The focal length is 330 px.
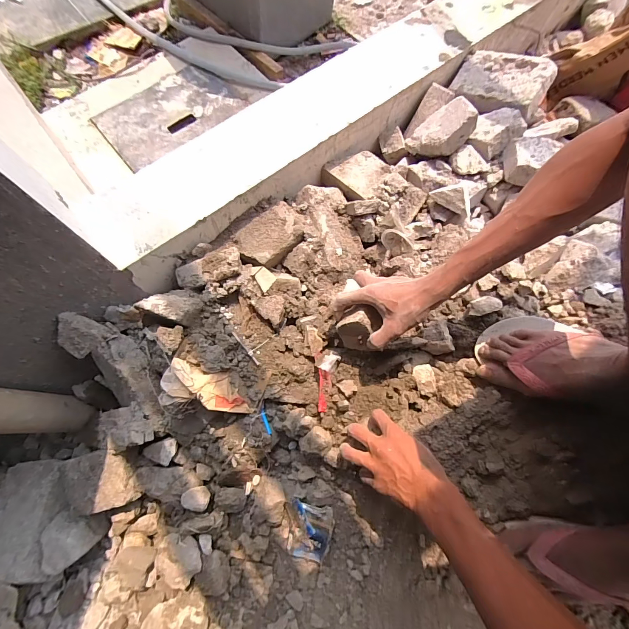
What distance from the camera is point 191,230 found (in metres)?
0.57

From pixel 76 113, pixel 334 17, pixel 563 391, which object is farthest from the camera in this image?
pixel 334 17

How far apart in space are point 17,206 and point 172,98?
0.67 meters

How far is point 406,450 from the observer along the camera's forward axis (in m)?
0.42

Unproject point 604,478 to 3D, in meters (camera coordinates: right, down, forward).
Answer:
(0.385, 0.218, 0.435)

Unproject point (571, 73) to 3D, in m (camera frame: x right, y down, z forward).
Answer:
(0.567, -0.533, 0.723)

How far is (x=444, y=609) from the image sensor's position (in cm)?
48.0

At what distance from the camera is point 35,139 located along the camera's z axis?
610 millimetres

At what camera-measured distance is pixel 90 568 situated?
62.1 cm

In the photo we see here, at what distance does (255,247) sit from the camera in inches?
24.57

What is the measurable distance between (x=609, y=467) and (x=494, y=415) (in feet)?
0.47

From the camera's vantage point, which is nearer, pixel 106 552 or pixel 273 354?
pixel 273 354

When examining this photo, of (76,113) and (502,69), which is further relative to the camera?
(76,113)

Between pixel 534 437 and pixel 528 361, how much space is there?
0.398ft

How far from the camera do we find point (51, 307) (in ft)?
1.65

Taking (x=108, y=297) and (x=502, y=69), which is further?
(x=502, y=69)

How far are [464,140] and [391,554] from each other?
2.487 ft

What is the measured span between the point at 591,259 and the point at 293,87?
0.62m

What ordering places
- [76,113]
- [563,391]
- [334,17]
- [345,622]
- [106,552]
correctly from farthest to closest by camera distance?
[334,17]
[76,113]
[106,552]
[345,622]
[563,391]

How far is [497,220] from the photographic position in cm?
38.3

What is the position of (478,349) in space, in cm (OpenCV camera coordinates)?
(25.8, 5.6, 51.6)

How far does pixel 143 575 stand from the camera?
0.55 m

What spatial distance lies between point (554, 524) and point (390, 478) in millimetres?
241
